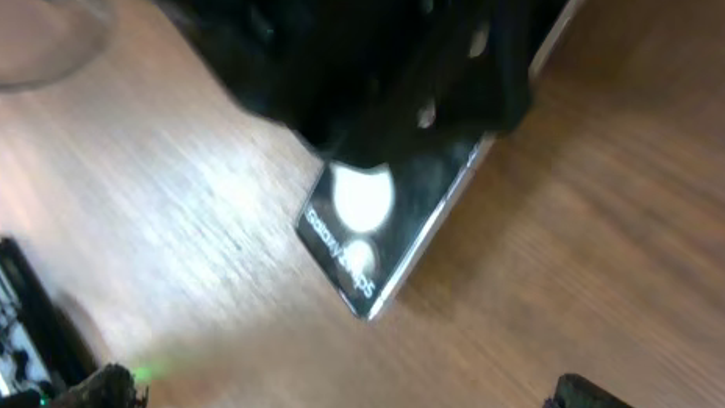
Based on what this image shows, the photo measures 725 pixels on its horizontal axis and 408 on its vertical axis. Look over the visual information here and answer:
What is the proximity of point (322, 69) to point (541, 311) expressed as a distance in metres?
0.149

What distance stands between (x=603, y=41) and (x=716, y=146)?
0.056m

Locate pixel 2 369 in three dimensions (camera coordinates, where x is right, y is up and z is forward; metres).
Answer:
(-0.316, -0.145, 0.430)

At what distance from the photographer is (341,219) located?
234mm

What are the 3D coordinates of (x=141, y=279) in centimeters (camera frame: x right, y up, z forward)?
(-16.9, -5.7, 38.1)

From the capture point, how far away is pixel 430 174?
20.0 centimetres

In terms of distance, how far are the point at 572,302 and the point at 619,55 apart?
9.8cm

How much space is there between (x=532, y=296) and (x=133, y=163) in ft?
1.010

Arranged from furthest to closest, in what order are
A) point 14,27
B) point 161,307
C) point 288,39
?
point 14,27
point 161,307
point 288,39

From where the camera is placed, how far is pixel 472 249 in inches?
9.05

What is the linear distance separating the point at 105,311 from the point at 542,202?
14.31 inches

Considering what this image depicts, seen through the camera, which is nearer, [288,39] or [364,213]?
[288,39]

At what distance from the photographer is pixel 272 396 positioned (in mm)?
303

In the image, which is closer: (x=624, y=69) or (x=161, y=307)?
(x=624, y=69)

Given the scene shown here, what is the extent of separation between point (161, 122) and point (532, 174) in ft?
0.875

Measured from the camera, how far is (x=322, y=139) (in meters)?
0.126

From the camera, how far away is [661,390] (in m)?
0.188

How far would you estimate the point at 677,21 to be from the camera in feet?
0.607

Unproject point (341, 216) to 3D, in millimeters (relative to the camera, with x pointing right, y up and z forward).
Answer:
(-10, -6, 234)

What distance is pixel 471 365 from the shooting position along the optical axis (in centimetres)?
23.1

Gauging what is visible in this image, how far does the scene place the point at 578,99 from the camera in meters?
0.204

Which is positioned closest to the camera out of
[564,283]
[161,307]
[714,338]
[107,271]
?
[714,338]

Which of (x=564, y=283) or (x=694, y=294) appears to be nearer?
(x=694, y=294)
